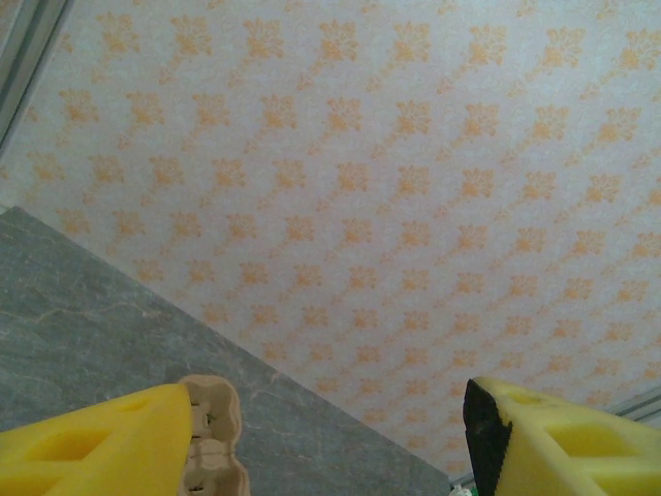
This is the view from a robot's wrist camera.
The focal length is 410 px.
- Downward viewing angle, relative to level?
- approx. 25 deg
